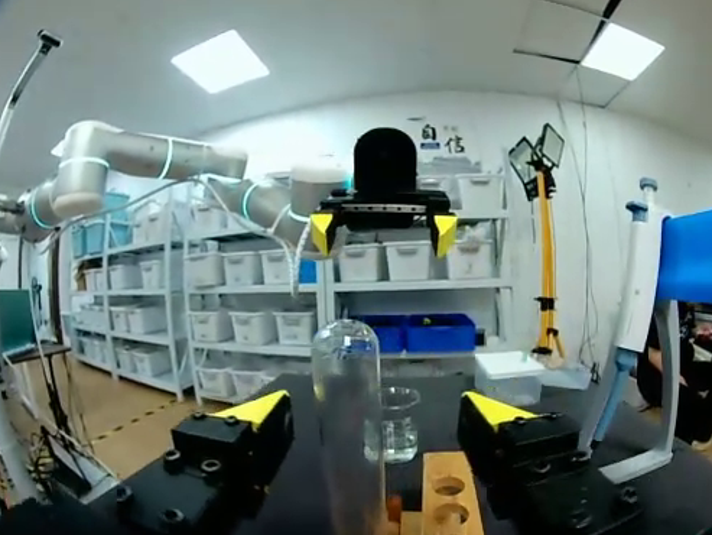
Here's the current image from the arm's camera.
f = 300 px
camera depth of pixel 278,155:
259 cm.
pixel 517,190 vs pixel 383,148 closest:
Pixel 383,148.
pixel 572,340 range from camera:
197 cm.
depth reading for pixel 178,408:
198 cm.
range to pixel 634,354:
15 cm.
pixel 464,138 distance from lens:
224 cm.
